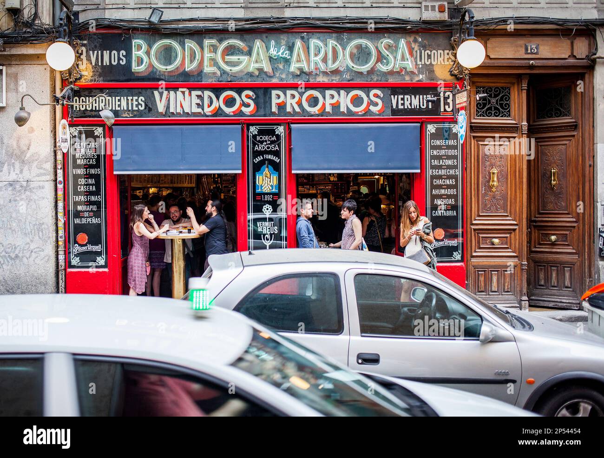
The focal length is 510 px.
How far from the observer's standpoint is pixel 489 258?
955 cm

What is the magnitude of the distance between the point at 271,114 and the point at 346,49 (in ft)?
6.03

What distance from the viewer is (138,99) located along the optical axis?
9.27 metres

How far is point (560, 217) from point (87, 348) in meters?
9.63

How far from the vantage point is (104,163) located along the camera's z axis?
9.24 meters

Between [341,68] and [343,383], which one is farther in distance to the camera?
[341,68]

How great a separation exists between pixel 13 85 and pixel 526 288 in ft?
34.0

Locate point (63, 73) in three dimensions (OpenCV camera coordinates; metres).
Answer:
(-4.33, -2.82, 9.18)

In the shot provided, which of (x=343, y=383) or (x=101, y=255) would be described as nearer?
(x=343, y=383)

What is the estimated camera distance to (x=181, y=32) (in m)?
9.26

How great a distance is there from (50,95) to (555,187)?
962 cm

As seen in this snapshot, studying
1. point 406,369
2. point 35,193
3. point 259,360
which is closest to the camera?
point 259,360

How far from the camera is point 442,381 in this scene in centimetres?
404

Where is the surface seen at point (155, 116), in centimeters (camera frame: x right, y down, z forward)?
(-268, -206, 928)

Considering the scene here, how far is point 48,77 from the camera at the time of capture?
30.1ft

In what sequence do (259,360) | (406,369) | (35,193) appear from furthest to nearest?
(35,193), (406,369), (259,360)

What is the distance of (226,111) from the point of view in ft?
30.6

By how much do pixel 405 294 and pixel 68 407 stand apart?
9.96 ft

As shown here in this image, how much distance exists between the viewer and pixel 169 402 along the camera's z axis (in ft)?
6.90

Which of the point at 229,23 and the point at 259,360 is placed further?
the point at 229,23

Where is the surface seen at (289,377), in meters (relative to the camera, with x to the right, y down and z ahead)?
(-0.06, 0.70, 2.39)

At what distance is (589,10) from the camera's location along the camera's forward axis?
9469 millimetres

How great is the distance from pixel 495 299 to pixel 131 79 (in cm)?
788
